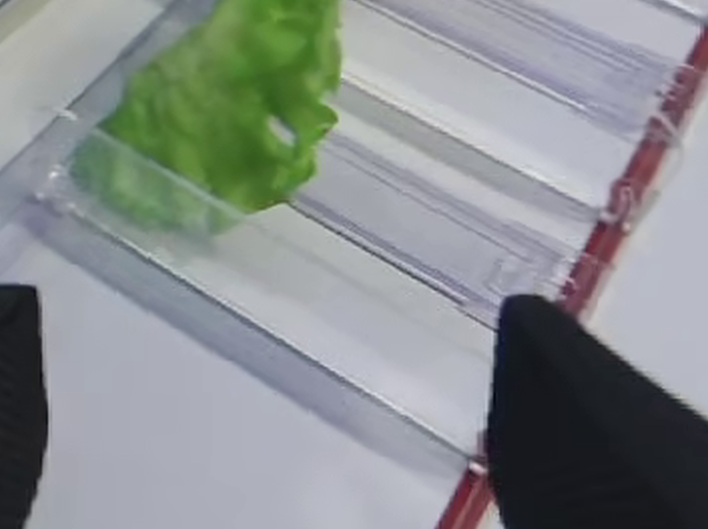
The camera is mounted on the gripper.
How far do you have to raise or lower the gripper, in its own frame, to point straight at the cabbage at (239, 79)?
It's 2.2 cm down.
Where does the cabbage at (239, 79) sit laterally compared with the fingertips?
Roughly 1.1 cm left for the cabbage at (239, 79).
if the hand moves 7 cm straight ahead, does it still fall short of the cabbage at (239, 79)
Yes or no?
Yes
